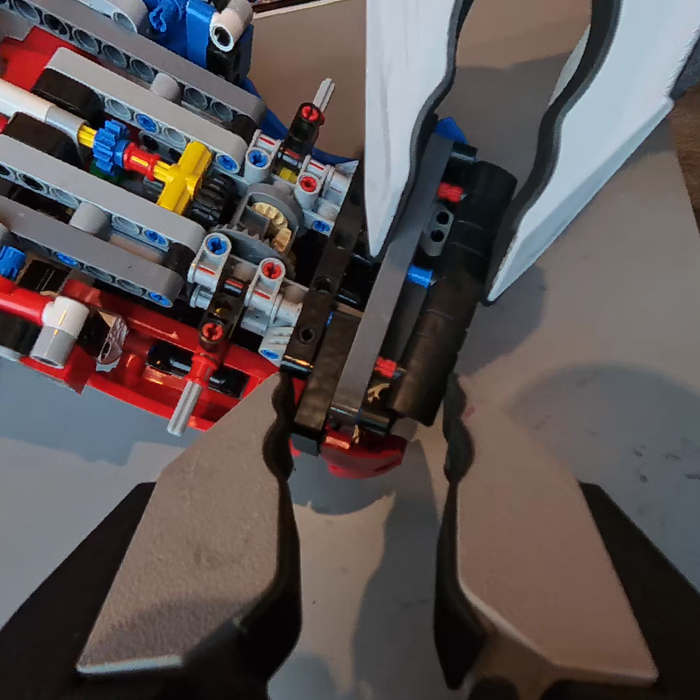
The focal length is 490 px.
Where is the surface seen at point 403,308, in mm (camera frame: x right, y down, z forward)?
(17, -11, 155)

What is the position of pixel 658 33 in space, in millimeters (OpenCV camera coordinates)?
(70, -69, 119)

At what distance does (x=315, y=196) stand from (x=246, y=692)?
0.133 meters

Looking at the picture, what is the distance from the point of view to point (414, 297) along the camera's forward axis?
0.512 ft

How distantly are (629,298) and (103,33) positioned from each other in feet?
0.734

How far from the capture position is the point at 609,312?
0.227 meters

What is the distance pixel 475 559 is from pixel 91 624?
0.184ft

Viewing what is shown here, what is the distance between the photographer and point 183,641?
0.061 metres

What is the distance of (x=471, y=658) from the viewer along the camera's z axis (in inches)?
2.58

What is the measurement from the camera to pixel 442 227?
161mm

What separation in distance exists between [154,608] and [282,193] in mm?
120

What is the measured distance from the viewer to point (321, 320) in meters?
0.141

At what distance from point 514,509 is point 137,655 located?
0.062m

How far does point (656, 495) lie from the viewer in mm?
193

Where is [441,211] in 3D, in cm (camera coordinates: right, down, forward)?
(3.0, -4.2, 16.4)

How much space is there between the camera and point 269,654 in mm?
68

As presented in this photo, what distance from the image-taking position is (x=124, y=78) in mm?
152

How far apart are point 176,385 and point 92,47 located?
99mm
